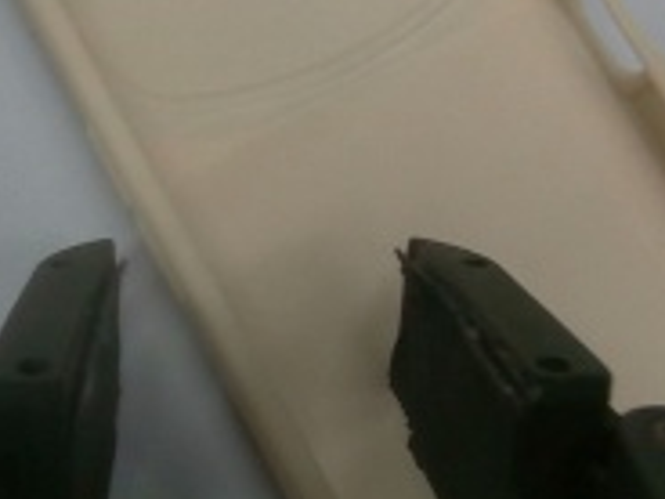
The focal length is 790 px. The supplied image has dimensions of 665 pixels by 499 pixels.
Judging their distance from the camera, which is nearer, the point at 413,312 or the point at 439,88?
the point at 413,312

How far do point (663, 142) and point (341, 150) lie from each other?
5.2 centimetres

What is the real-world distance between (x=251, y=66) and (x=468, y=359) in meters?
0.062

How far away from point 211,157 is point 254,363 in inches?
1.24

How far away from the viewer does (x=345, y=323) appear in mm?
117

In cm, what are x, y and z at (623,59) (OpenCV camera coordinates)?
(4.6, -3.1, 13.8)

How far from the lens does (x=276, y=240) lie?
0.382ft

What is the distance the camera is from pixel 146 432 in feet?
0.347

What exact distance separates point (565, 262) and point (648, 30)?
0.044 metres

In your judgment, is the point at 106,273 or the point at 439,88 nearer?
the point at 106,273

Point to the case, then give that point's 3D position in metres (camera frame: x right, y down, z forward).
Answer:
(359, 131), at (0.004, -0.018, 0.124)

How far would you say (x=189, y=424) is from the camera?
108 mm

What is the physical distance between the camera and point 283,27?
12.4 cm

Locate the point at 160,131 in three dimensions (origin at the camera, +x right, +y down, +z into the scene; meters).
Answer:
(-0.026, -0.018, 0.115)

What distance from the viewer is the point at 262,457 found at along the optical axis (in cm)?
11.0

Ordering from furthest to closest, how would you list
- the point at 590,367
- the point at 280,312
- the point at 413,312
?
1. the point at 280,312
2. the point at 413,312
3. the point at 590,367

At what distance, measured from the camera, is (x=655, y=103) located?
0.443ft

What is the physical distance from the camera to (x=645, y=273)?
0.133 meters
